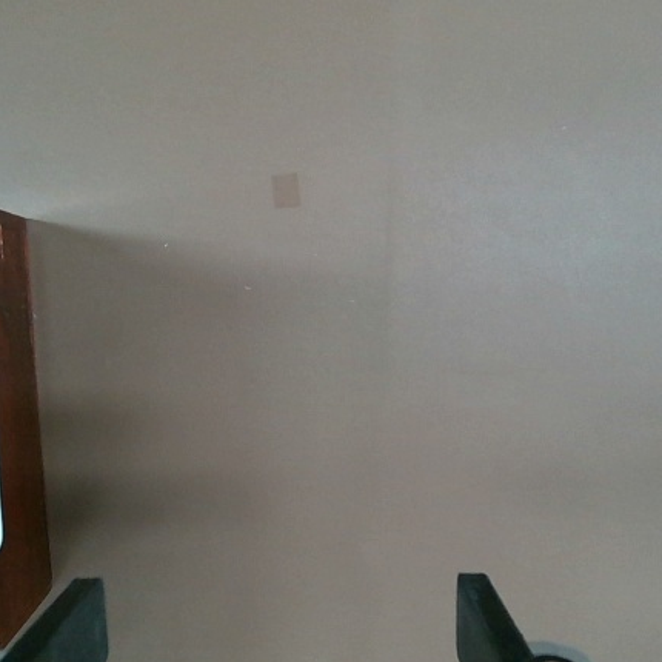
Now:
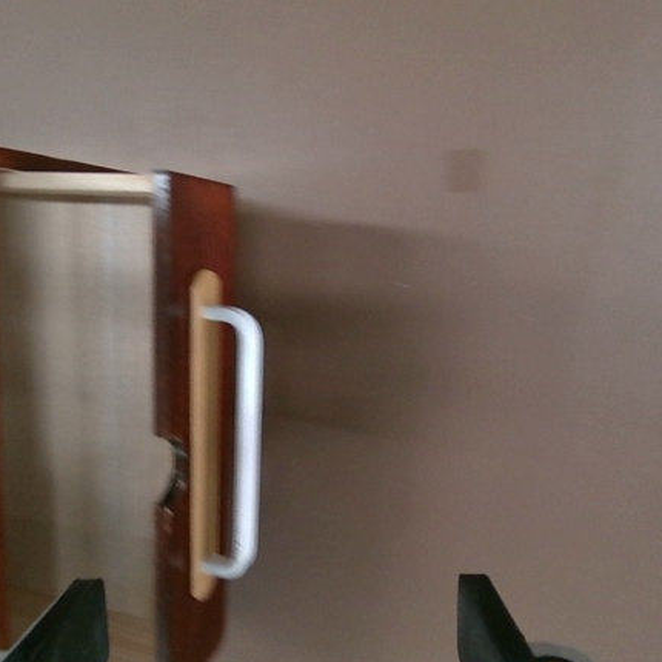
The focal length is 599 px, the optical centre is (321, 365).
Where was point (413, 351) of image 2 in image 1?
[263, 341]
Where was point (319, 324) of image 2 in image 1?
[178, 330]
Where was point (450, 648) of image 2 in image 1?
[333, 593]
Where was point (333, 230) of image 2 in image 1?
[180, 247]
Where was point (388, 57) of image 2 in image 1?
[210, 104]
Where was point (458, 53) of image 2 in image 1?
[265, 100]
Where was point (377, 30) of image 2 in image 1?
[198, 82]
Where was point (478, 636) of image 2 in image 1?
on the gripper
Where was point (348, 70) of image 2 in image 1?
[177, 113]
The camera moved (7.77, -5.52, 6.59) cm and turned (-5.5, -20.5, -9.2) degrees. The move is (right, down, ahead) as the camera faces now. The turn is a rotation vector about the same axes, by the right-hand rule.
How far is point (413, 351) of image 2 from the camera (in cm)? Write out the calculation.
In image 1: (263, 341)
Lens distortion: small
Corrected for the turn = (263, 341) rotated by (5.5, 20.5, 9.2) degrees = (491, 289)
Shift in x = 491 - 413 = 78 px
Pixels from centre = 491 - 321 = 170 px
Depth = (focal length · move right - pixels from centre · move ahead) / shift = (599 · 7.77 - 170 · 6.59) / 78 = (4654.23 - 1120.3) / 78 = 3533.93 / 78 = 45.3 cm
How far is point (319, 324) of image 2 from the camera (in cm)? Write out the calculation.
In image 1: (178, 330)
Lens distortion: small
Corrected for the turn = (178, 330) rotated by (5.5, 20.5, 9.2) degrees = (406, 267)
Shift in x = 406 - 319 = 87 px
Pixels from centre = 406 - 321 = 85 px
Depth = (focal length · move right - pixels from centre · move ahead) / shift = (599 · 7.77 - 85 · 6.59) / 87 = (4654.23 - 560.15) / 87 = 4094.08 / 87 = 47.1 cm
